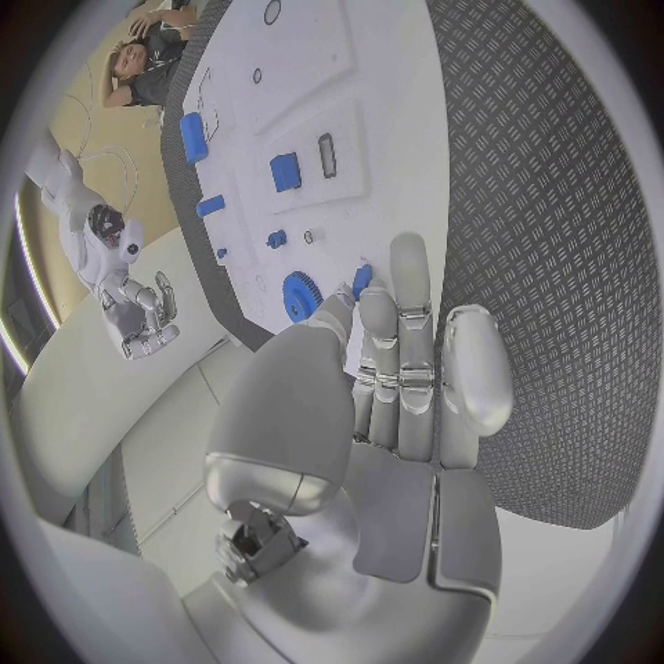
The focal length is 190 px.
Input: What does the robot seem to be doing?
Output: It seems to be picking up or placing a small blue part on the table.
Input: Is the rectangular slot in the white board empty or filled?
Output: Empty
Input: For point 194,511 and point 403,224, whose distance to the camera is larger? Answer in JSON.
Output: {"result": "point 194,511"}
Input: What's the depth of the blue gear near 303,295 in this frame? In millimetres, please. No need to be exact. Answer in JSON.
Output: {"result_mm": 199}
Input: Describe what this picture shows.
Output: A silver robot hand reaches over a white table with blue plastic parts on it, while another robot hand and a person can be seen off to the side.
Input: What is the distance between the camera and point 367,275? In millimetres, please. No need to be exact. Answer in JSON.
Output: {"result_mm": 135}
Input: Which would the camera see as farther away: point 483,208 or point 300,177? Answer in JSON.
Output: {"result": "point 300,177"}
